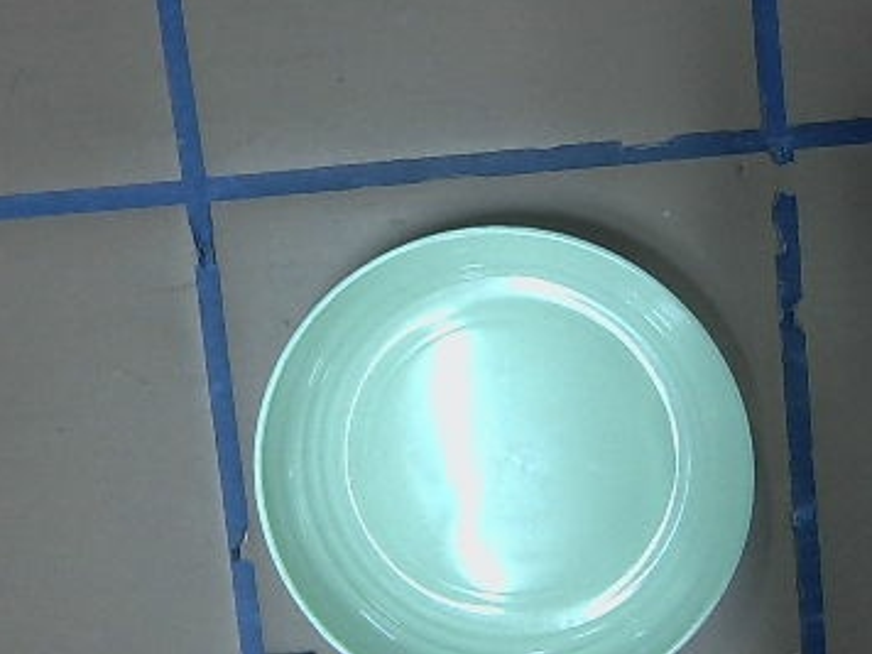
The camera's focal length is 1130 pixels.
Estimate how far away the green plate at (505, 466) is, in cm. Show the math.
Real span ≈ 20.7 cm
Opposite edges: (257, 457), (753, 484)
Span in pixels = √((753 - 257)² + (484 - 457)²) = 497 px
Depth = focal length × real span / span in pixels = 1130 × 20.7 / 497 = 47.1 cm
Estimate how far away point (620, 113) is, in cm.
46.4
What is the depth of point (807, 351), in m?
0.473
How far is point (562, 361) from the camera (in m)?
0.474
